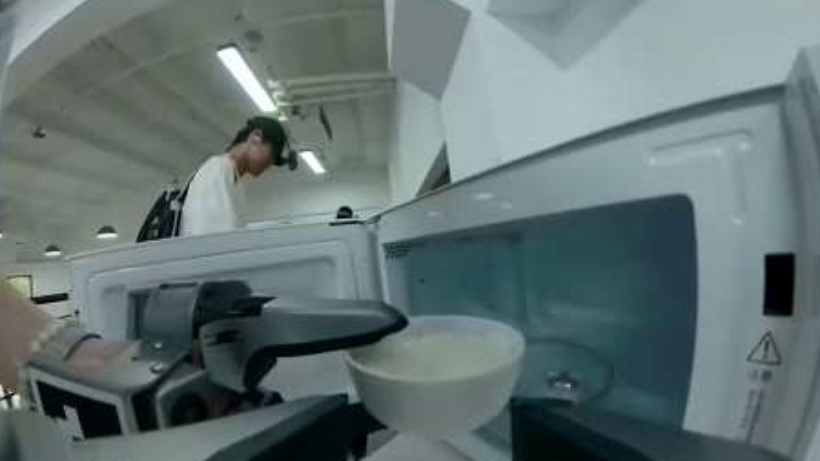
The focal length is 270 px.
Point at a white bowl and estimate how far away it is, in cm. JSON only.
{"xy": [438, 378], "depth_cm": 10.4}
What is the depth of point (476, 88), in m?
0.51
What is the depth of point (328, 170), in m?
4.29
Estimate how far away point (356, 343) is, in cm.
13.6
